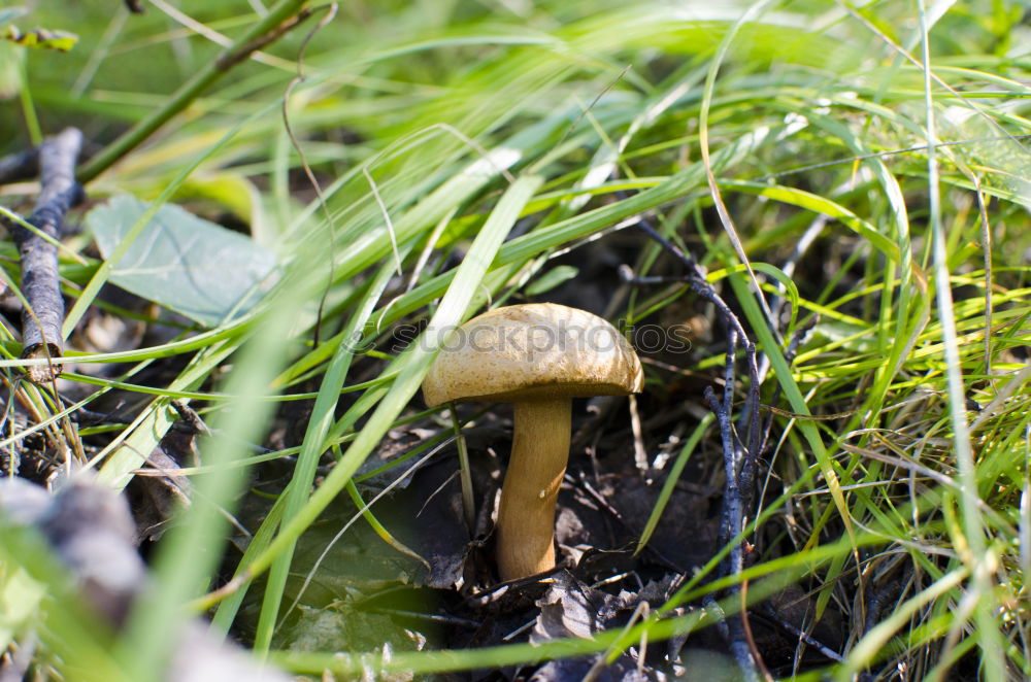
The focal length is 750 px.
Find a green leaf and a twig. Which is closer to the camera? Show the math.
Green leaf: at (183, 261), depth ≈ 25.5 cm
Twig: at (47, 253), depth ≈ 23.0 cm
Comparison: 23.0 < 25.5
Closer to the camera: twig
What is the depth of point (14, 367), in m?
0.195
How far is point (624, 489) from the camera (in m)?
0.239
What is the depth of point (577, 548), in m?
0.223
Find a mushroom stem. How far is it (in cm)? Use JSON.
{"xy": [533, 486], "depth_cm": 21.2}
